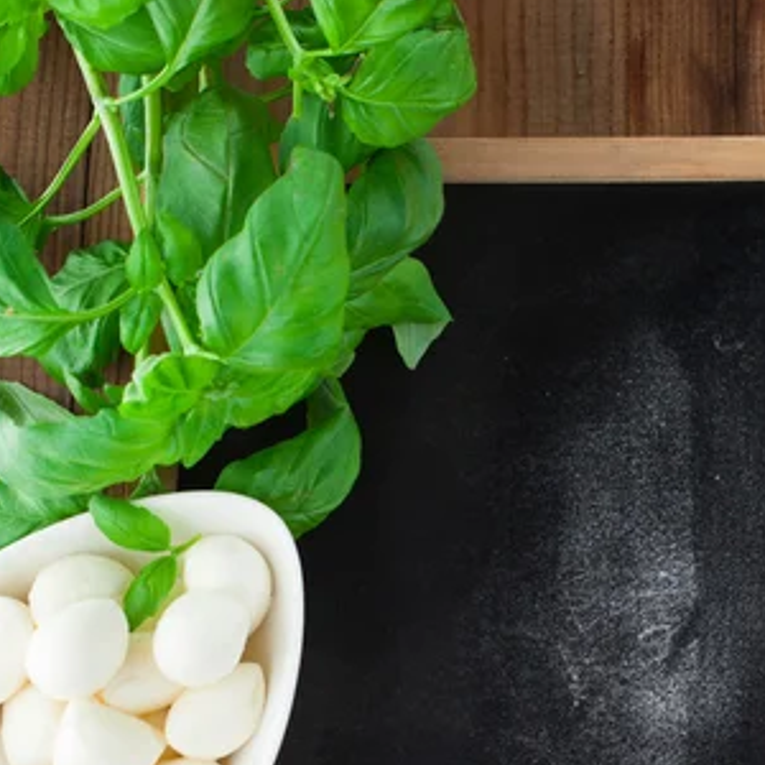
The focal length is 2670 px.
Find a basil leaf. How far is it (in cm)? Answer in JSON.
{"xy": [281, 274], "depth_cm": 60.4}
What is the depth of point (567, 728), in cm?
70.8
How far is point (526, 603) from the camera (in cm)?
71.1
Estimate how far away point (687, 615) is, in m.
0.711
